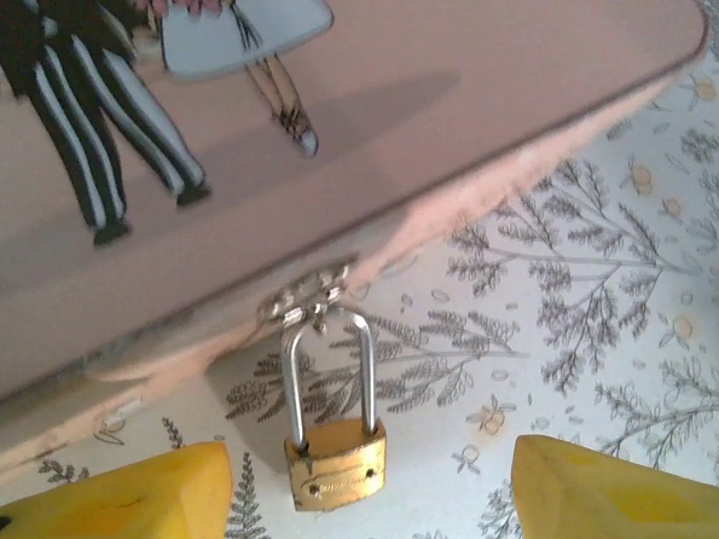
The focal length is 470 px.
> how far is the pink tin at (394,145) away from the gripper tips
Roughly is fine. Use a full sentence.
The pink tin at (394,145) lies roughly 63 millimetres from the fingertips.
